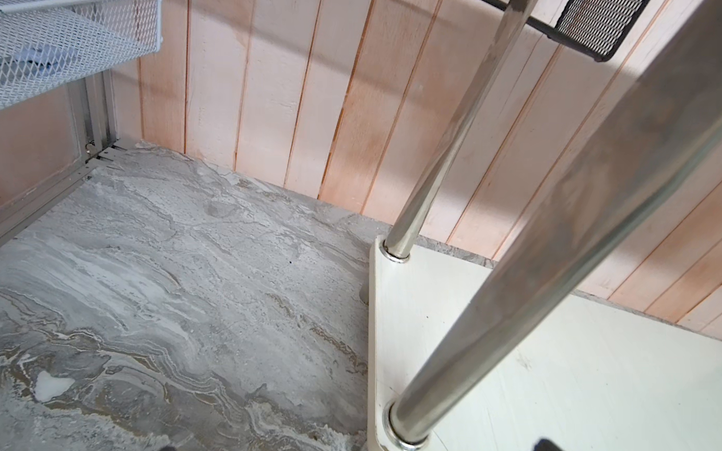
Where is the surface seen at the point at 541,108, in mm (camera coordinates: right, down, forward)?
(212, -127, 430)

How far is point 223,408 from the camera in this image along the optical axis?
9.39 inches

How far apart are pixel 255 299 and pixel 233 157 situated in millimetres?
225

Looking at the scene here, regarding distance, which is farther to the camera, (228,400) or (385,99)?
(385,99)

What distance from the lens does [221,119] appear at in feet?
1.478

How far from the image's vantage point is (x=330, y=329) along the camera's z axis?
32.0cm

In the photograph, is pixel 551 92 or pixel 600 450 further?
pixel 551 92

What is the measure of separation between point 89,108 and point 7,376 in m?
0.281

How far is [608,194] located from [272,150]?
41.4cm

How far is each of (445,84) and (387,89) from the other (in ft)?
0.219

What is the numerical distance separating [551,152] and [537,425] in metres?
0.327

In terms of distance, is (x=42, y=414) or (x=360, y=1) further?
(x=360, y=1)

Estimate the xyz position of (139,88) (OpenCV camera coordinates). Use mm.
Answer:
(-270, -154, 439)

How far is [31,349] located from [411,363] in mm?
260

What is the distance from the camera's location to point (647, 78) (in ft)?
0.348

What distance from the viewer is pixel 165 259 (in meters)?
0.322

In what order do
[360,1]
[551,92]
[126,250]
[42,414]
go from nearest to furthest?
[42,414]
[126,250]
[360,1]
[551,92]

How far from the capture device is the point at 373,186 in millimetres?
485

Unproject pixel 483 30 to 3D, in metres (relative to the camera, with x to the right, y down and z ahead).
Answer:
(0.130, -0.193, 0.396)

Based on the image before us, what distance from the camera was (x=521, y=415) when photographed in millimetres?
237

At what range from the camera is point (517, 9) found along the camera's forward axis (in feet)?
0.774

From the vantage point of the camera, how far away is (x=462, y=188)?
481 millimetres

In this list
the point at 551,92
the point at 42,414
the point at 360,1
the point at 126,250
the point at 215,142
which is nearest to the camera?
the point at 42,414
